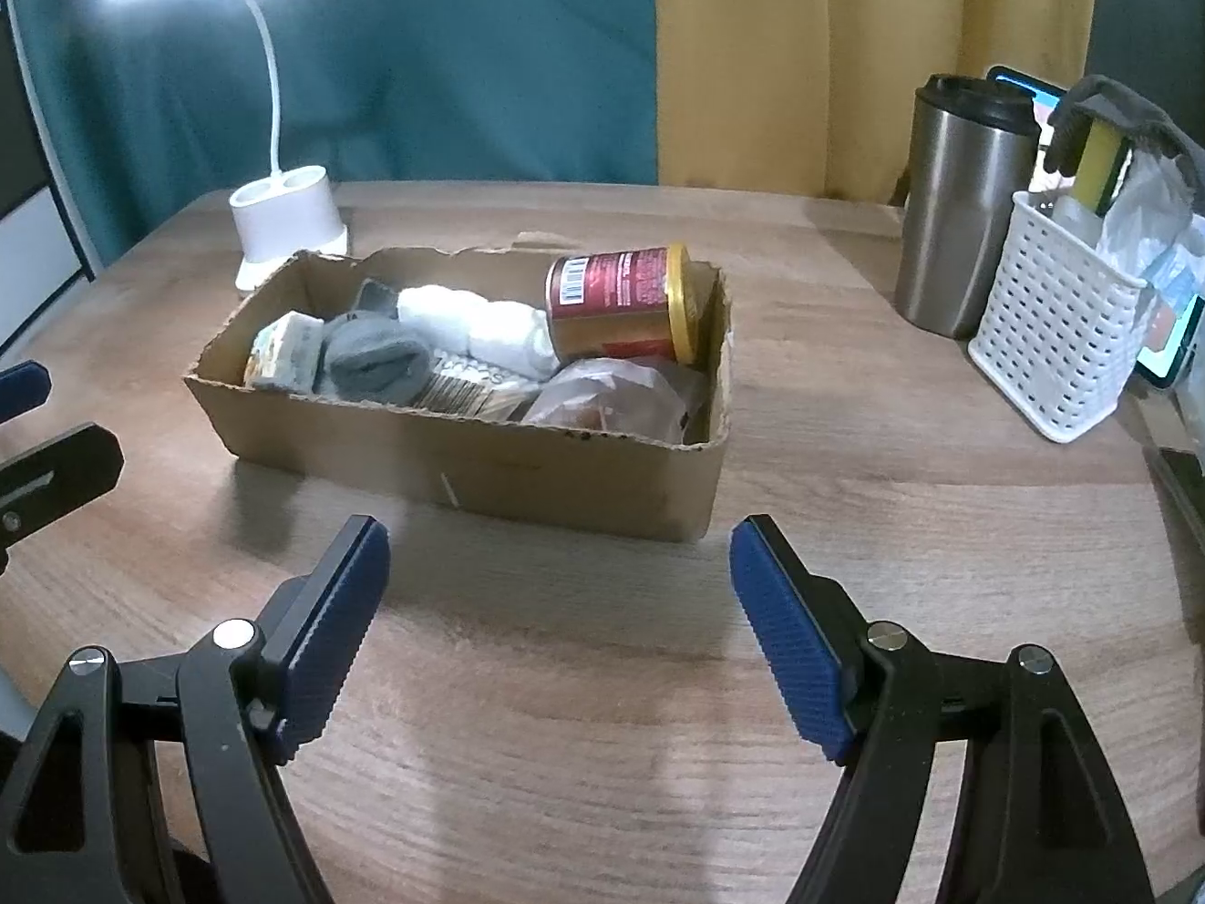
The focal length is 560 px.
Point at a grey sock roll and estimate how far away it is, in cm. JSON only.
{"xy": [376, 358], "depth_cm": 24.2}
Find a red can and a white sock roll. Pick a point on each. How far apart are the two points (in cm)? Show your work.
Red can: pixel (623, 303), depth ≈ 23.5 cm
White sock roll: pixel (477, 322), depth ≈ 26.7 cm
Gap across the image ≈ 6.6 cm
Depth gap = 26.7 − 23.5 = 3.2 cm
Distance = √(gap across the image² + depth gap²) = √(6.6² + 3.2²) = 7.3 cm
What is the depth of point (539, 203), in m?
0.501
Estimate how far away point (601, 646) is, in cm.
19.7
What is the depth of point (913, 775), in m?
0.044
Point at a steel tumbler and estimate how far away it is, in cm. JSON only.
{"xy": [964, 203], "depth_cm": 25.2}
